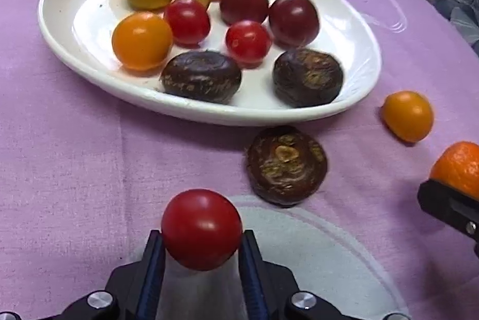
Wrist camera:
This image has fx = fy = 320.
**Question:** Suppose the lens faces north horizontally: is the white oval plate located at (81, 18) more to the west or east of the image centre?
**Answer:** west

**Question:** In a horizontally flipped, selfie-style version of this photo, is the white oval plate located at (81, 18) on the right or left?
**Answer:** right

